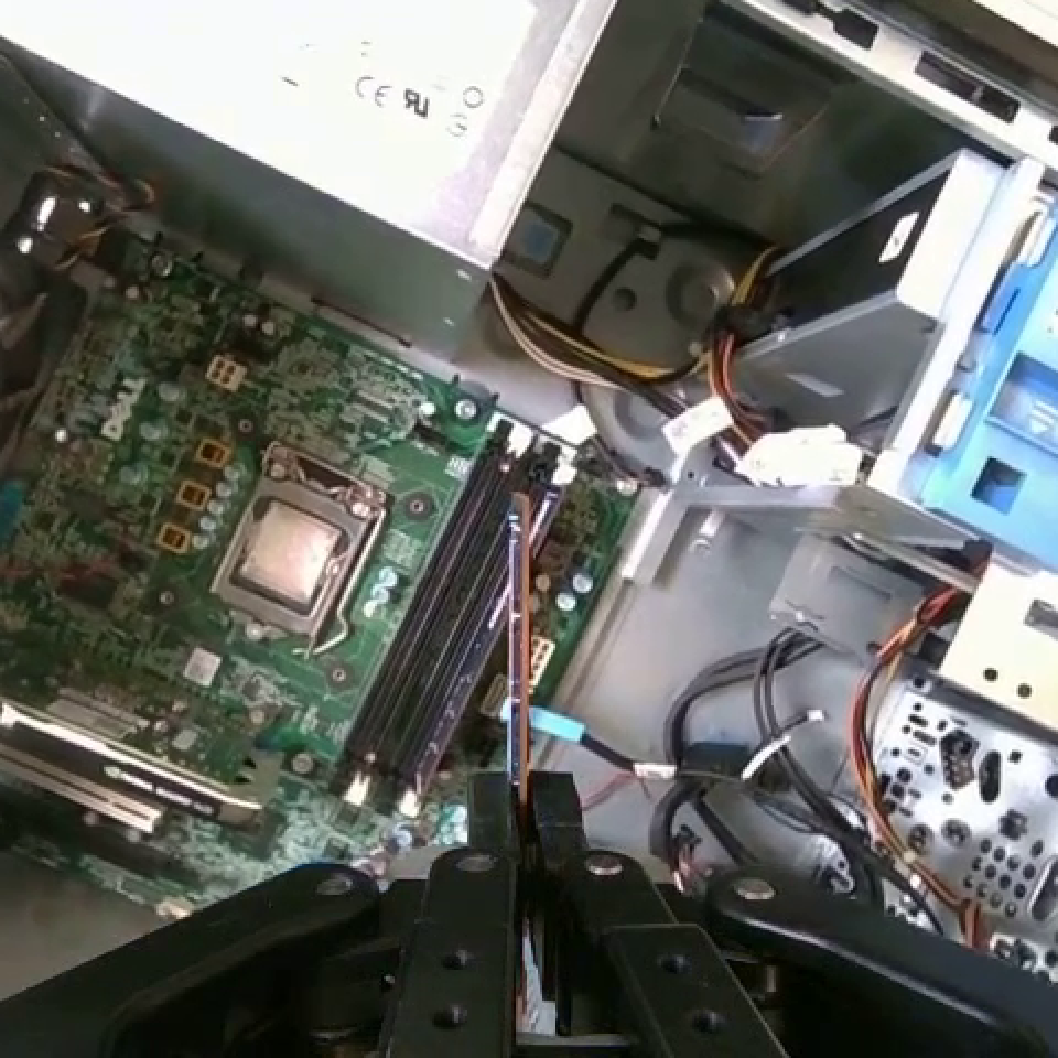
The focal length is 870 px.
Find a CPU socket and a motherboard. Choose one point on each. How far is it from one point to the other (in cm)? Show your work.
CPU socket: at (309, 523), depth ≈ 34.3 cm
Motherboard: at (236, 545), depth ≈ 34.2 cm
Offset in the image plane ≈ 3.0 cm
Depth offset = 34.3 - 34.2 = 0.1 cm
Total distance = √(offset in the image plane² + depth offset²) = √(3.0² + 0.1²) = 3.0 cm
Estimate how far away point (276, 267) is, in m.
0.326
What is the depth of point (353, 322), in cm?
35.3
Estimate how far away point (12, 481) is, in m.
0.339
